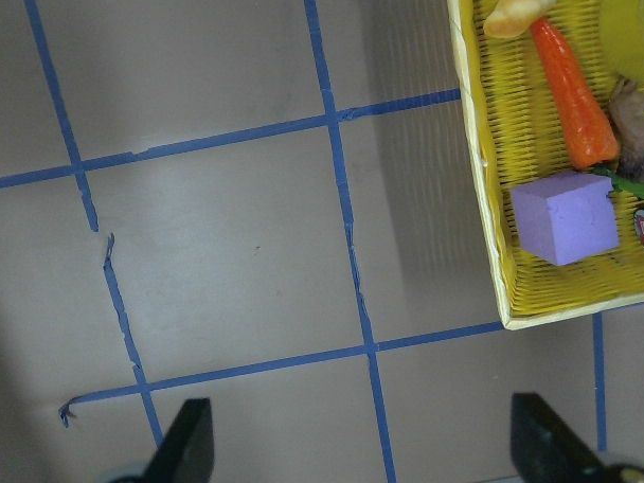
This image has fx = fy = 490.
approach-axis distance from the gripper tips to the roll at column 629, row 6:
0.258 meters
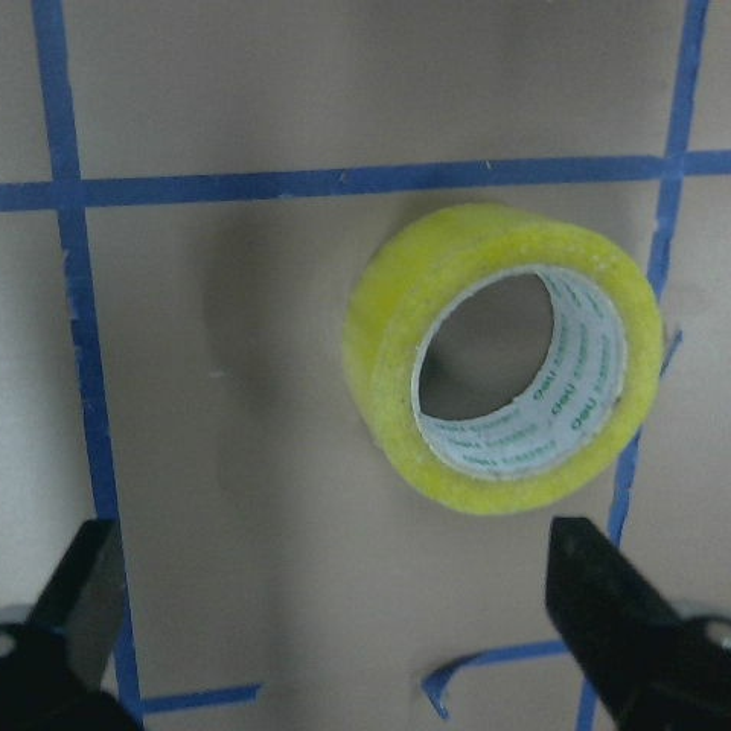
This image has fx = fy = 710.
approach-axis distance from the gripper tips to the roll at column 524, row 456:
0.126 meters
